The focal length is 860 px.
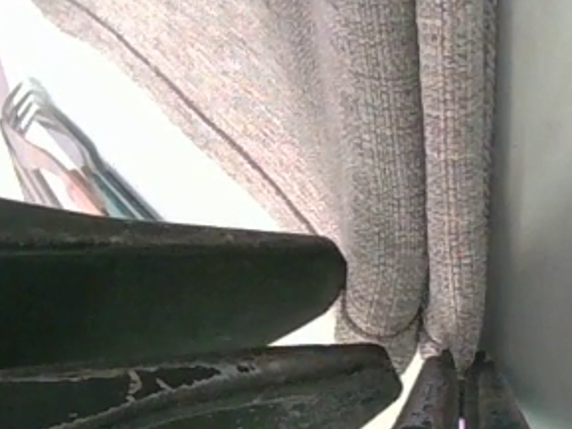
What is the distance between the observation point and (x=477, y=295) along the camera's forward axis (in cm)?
13.0

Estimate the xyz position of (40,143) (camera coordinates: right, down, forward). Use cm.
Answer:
(-11.9, -3.4, 46.6)

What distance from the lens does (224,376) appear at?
4.78 inches

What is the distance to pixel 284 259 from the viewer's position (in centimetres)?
14.6

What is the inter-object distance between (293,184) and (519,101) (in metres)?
0.074

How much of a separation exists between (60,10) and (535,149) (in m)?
0.240

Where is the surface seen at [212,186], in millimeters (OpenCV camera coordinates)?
(-20, -8, 255)

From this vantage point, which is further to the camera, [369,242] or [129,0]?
[129,0]

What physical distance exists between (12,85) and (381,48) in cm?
45.0

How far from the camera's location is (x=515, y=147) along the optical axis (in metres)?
0.117

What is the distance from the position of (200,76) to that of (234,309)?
88 mm

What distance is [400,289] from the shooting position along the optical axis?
0.140 m

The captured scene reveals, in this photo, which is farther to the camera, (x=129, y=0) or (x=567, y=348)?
(x=129, y=0)

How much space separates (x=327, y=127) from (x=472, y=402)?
0.183ft

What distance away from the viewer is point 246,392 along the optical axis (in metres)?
0.121

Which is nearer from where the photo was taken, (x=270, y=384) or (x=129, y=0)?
(x=270, y=384)

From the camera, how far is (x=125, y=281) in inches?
5.38

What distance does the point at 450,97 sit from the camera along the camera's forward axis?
0.114 meters

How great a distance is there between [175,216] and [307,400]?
0.189 m

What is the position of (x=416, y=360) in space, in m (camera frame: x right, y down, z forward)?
(0.023, 0.026, 0.148)

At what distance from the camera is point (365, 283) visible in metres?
0.146
